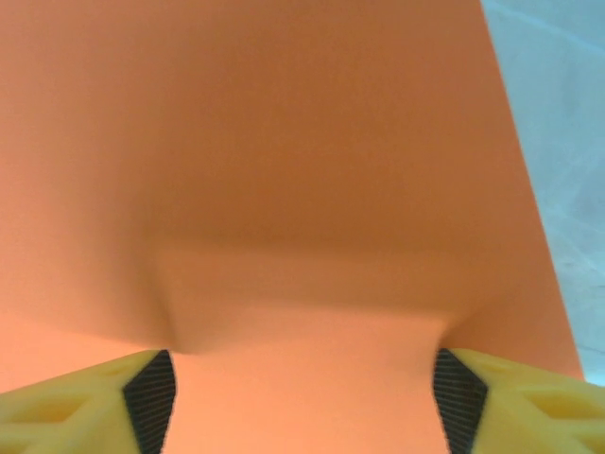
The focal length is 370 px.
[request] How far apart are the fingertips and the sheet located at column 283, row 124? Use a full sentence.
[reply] From the fingertips, the distance to the sheet located at column 283, row 124 comes to 5.9 centimetres.
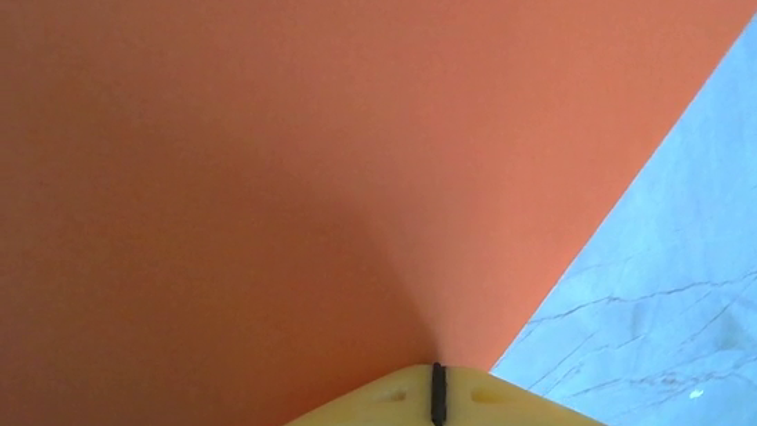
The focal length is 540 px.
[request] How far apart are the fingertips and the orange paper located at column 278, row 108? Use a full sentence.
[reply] From the fingertips, the distance to the orange paper located at column 278, row 108 comes to 5.7 centimetres.
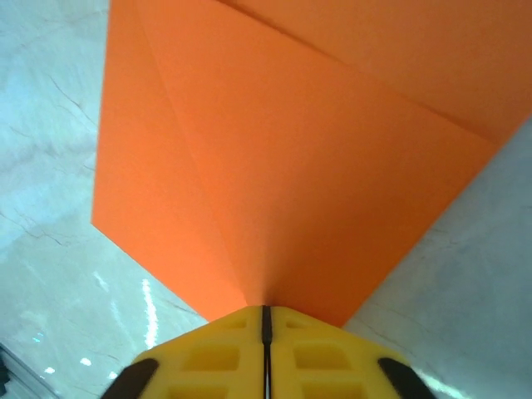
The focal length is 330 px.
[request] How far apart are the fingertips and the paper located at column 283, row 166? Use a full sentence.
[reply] From the fingertips, the distance to the paper comes to 4.8 centimetres.
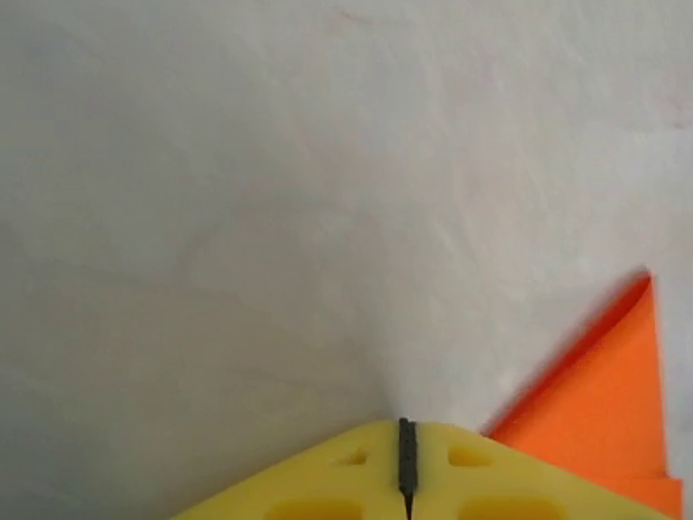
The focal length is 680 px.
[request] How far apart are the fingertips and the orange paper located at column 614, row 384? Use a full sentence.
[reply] From the fingertips, the distance to the orange paper located at column 614, row 384 comes to 5.9 centimetres.
